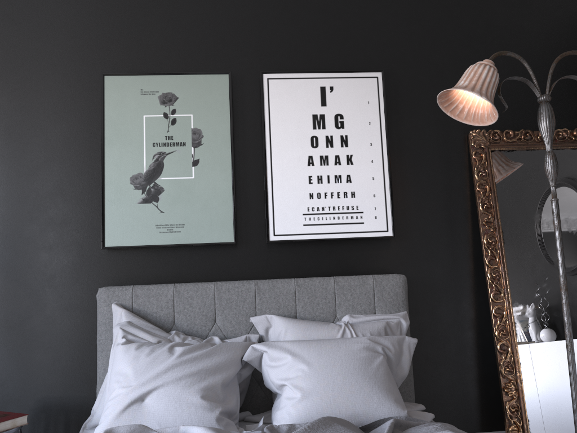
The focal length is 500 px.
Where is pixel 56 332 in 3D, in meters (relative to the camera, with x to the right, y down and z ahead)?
(-1.35, 0.62, 2.91)

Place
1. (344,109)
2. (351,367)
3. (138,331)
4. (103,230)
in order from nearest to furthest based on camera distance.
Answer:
(351,367) → (138,331) → (103,230) → (344,109)

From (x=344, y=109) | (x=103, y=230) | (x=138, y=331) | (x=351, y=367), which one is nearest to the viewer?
(x=351, y=367)

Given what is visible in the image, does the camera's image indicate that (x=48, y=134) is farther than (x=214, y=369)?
Yes

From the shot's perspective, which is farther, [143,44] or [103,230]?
[143,44]

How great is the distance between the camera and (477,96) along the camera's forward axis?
8.65ft

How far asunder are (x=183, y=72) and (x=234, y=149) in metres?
0.56

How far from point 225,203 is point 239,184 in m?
0.16

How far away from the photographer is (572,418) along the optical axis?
114 inches

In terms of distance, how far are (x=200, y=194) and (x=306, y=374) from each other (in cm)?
130

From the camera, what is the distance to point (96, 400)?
2.60m

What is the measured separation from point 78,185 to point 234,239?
100 centimetres

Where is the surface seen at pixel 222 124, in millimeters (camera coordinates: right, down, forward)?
(-407, -625, 3073)

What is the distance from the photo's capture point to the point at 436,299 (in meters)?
3.09

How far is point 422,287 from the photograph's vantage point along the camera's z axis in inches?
122

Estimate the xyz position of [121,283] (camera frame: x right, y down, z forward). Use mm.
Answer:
(-990, 341, 2971)

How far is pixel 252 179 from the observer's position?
3.10 m

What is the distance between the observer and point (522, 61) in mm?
2594

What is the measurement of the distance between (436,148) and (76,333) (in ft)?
8.13

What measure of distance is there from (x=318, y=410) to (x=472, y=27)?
2648mm

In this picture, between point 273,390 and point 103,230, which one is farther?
point 103,230

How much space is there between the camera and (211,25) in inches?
126

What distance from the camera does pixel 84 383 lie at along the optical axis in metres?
2.89
